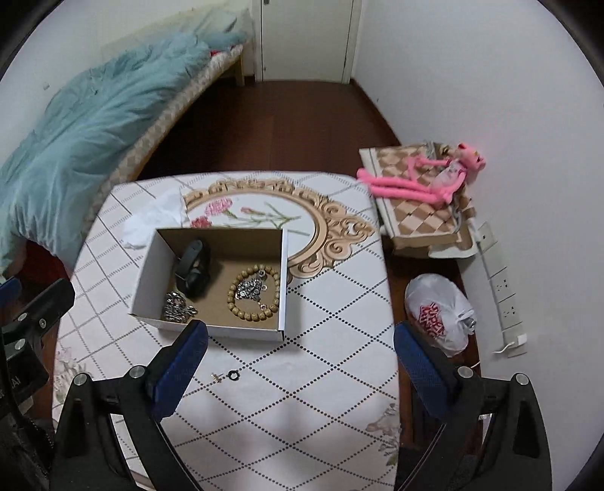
The depth offset of point x=293, y=207 relative to point x=314, y=371 is 12 cm.
Between point x=385, y=326 and point x=460, y=218, the more distant from the lens is point x=460, y=218.
The distance of point x=163, y=87 from point x=293, y=207 is about 70 cm.
